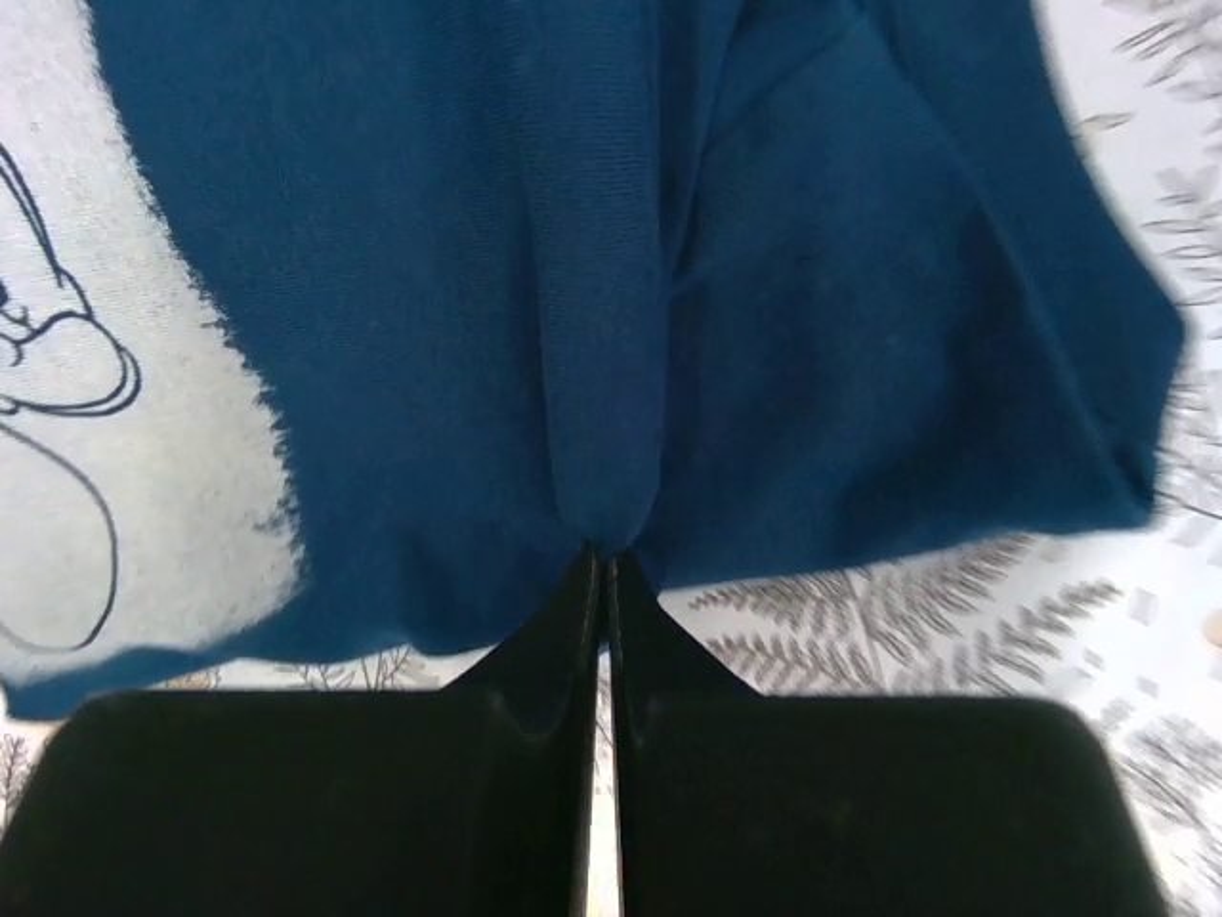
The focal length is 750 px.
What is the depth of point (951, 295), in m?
0.143
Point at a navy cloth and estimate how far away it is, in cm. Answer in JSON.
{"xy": [718, 287], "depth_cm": 14.5}
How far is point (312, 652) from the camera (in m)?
0.179
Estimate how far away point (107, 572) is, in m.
0.180
